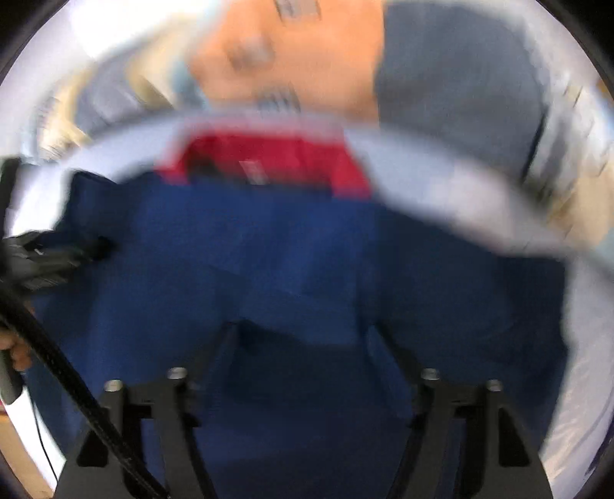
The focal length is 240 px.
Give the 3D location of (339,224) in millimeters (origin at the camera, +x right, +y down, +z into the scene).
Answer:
(22, -24, 142)

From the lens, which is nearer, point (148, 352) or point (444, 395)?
point (444, 395)

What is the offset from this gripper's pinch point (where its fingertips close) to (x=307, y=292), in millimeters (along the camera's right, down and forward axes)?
(1, -21, 2)

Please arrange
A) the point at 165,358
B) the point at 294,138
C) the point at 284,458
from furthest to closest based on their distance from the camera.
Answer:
the point at 294,138 > the point at 165,358 > the point at 284,458

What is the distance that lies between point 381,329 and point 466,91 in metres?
0.165

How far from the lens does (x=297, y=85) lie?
156 mm

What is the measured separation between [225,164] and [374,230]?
141 millimetres

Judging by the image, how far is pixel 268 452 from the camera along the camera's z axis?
10.2 centimetres

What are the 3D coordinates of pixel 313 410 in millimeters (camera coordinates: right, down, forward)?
(5, 80, 112)

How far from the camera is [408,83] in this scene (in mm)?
119

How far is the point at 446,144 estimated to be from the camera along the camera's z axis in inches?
6.13

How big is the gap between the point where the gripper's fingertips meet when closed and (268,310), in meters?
0.024

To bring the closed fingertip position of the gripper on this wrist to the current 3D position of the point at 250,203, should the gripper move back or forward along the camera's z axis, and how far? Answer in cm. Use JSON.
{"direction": "forward", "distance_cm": 2.7}

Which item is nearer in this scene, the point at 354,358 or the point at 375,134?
the point at 354,358

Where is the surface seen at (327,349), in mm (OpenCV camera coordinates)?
(13, 47, 124)

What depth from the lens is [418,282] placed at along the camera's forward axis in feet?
0.405

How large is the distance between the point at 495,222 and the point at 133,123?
0.492 metres

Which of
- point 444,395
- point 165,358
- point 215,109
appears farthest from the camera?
point 215,109

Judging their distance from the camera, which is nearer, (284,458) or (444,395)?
(444,395)

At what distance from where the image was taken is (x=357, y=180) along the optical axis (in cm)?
14.7

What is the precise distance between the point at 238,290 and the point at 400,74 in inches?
7.28

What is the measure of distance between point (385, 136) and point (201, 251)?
186 millimetres

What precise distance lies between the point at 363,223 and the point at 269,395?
0.116 meters

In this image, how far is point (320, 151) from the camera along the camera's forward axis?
15.8 cm

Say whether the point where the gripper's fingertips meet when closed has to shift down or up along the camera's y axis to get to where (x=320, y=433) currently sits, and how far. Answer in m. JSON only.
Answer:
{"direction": "down", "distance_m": 0.058}

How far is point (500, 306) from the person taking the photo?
109 millimetres

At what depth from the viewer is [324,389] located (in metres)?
0.116
